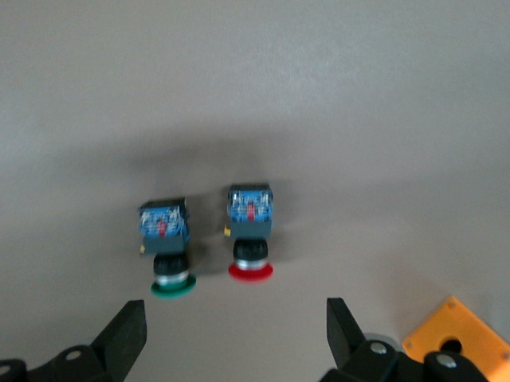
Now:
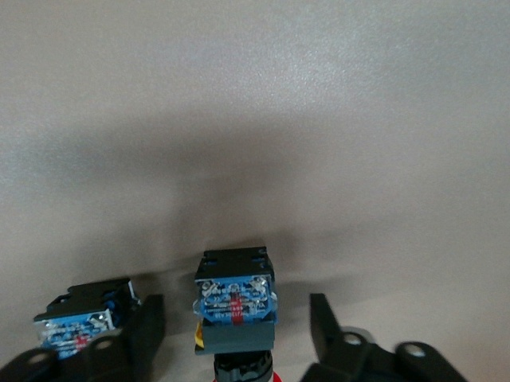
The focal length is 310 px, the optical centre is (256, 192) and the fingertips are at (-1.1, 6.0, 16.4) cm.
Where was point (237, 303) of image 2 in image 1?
[251, 209]
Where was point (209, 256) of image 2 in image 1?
[235, 185]
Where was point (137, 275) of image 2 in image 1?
[190, 195]
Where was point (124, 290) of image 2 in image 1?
[182, 203]
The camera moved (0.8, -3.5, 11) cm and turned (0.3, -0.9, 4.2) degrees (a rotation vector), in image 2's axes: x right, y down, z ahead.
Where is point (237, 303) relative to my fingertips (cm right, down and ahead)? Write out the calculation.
Same point in image 1: (251, 209)
Lens distortion: small
Corrected for the turn = (251, 209) rotated by (-0.3, 0.9, -4.2) degrees = (257, 211)
Shift in y = 211 - 303 = -92 px
Pixels from centre = 211 - 192 = 19 px
Depth = (focal length × move down - pixels from centre × move ahead) / shift = (310 × (-3.5) - 19 × 11) / (-92) = (-1085 - 209) / (-92) = -1294 / (-92) = 14.1 cm
Right of the camera = (x - centre x) × depth / focal length = (237 - 256) × 14.1 / 310 = -0.9 cm
Down from the camera = (y - centre y) × depth / focal length = (303 - 192) × 14.1 / 310 = 5.0 cm
From the fingertips = (right, down, depth) - fingertips = (-0.9, 5.0, 14.1) - (-1.1, 6.0, 16.4) = (0.2, -1.0, -2.3) cm
Between the fingers? maybe
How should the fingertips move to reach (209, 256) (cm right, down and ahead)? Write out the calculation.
Same point in image 1: (235, 185)
Lens distortion: small
Corrected for the turn = (235, 185) rotated by (-0.3, 0.9, -4.2) degrees = (239, 188)
Shift in y = 188 - 256 = -68 px
Pixels from centre = 188 - 192 = -4 px
Depth = (focal length × move down - pixels from centre × move ahead) / shift = (310 × (-3.5) - (-4) × 11) / (-68) = (-1085 - (-44)) / (-68) = -1041 / (-68) = 15.3 cm
Right of the camera = (x - centre x) × depth / focal length = (209 - 256) × 15.3 / 310 = -2.3 cm
Down from the camera = (y - centre y) × depth / focal length = (256 - 192) × 15.3 / 310 = 3.2 cm
From the fingertips = (right, down, depth) - fingertips = (-2.3, 3.2, 15.3) - (-1.1, 6.0, 16.4) = (-1.2, -2.8, -1.1) cm
Between the fingers? no
